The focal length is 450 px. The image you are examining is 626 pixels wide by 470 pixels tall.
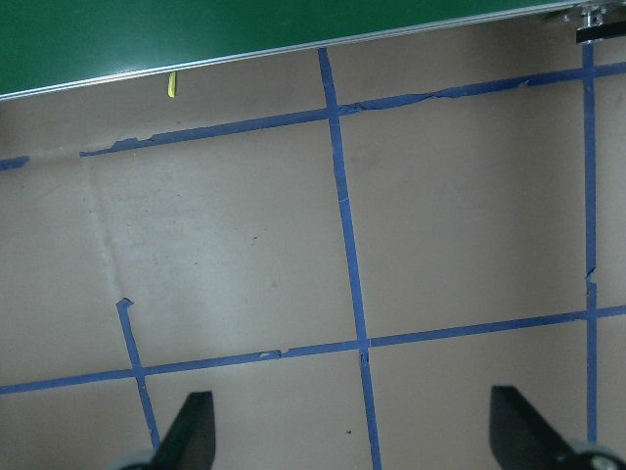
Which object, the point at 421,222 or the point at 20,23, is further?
the point at 421,222

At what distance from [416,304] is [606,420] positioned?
26.0 cm

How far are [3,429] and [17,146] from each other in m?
0.33

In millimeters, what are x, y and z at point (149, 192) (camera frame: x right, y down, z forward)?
(-169, -42, 454)

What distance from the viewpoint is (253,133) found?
0.44 meters

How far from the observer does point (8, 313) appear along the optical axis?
1.598 feet

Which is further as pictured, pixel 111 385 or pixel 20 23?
pixel 111 385

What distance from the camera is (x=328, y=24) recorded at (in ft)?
1.13

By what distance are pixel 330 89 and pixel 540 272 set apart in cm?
28.3

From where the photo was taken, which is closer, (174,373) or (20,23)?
(20,23)

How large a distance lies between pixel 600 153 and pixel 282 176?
1.017 ft

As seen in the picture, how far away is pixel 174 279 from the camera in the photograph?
0.47m

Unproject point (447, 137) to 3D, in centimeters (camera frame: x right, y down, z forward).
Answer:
(12.6, -9.3, 43.7)

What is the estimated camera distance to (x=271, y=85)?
429mm

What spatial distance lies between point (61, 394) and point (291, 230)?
1.065ft

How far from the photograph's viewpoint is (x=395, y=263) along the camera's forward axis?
0.47m

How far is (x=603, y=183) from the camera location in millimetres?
444

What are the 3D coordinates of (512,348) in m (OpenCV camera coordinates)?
(0.210, 0.122, 0.486)

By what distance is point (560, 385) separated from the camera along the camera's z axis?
1.623ft

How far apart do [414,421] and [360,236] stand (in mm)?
223

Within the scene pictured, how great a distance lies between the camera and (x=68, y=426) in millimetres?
518
